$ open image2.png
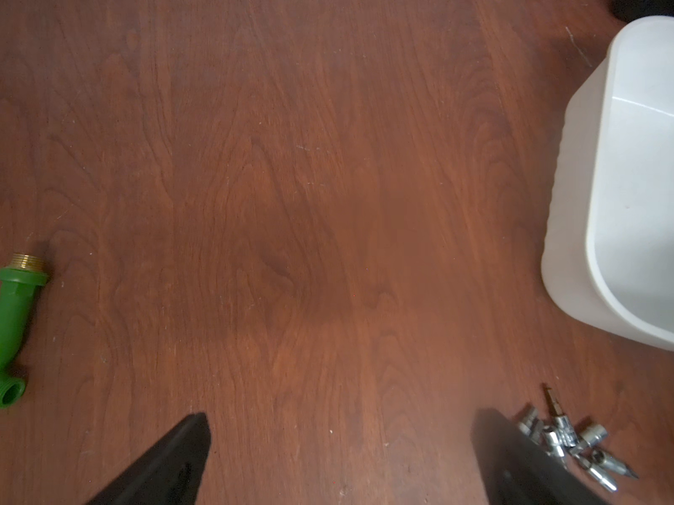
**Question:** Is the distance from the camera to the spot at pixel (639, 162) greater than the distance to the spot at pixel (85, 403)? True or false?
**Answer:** true

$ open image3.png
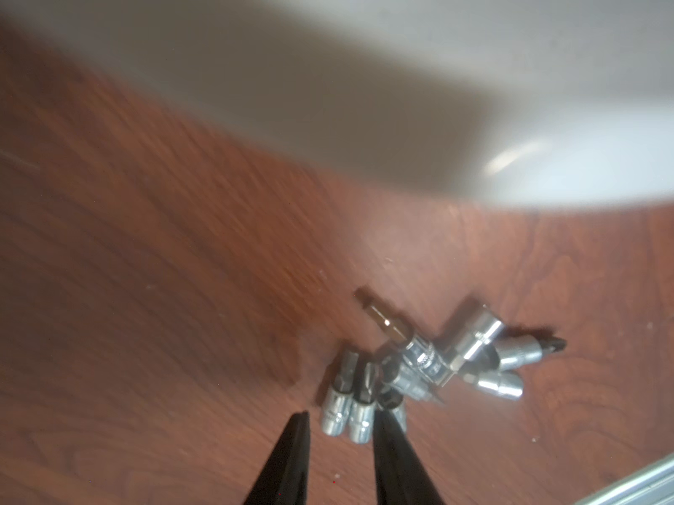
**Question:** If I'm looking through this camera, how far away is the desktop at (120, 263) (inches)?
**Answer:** Its depth is about 3.4 inches.

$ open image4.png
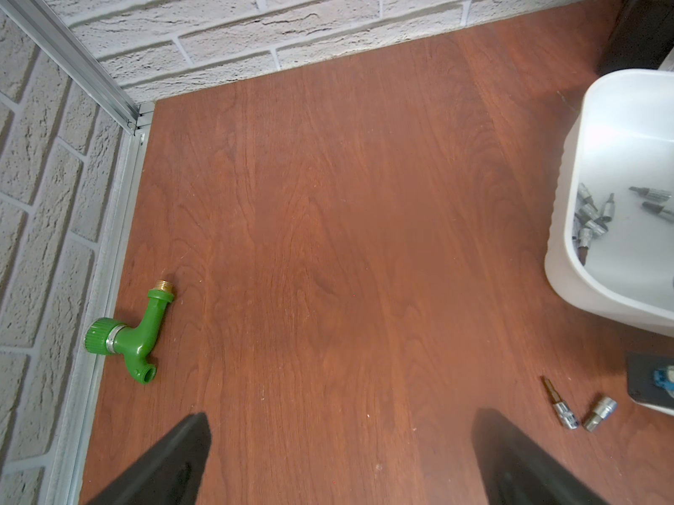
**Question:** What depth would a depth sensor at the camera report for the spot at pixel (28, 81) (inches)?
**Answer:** Estimated at 15.4 inches.

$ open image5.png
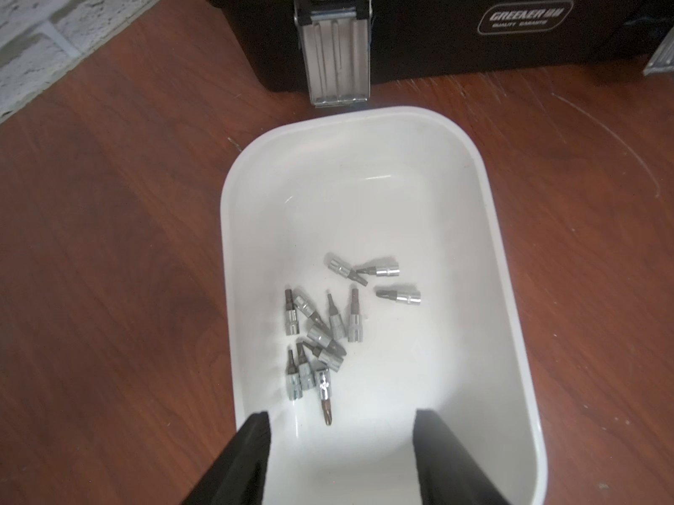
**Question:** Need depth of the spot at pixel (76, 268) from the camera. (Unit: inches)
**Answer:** I'd say 10.4 inches.

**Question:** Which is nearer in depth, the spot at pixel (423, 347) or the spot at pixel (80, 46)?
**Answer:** The spot at pixel (423, 347), by the look of it.

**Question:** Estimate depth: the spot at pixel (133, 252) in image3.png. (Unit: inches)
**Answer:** Roughly 3.3 inches.

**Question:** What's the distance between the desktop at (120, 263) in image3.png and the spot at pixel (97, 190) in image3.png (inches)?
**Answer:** I'd say 0.8 inches.

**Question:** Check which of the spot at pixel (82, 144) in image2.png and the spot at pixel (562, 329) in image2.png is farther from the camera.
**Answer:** The spot at pixel (82, 144) in image2.png is farther.

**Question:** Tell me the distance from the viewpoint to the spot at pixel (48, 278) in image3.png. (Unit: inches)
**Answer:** 3.3 inches from the camera.

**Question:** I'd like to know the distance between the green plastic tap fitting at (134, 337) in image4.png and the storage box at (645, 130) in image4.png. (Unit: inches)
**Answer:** I'd say 25.0 inches.

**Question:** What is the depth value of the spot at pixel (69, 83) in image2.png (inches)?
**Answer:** Roughly 11.6 inches.

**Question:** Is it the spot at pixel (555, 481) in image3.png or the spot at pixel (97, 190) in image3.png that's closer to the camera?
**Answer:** The spot at pixel (97, 190) in image3.png is nearer the lens.

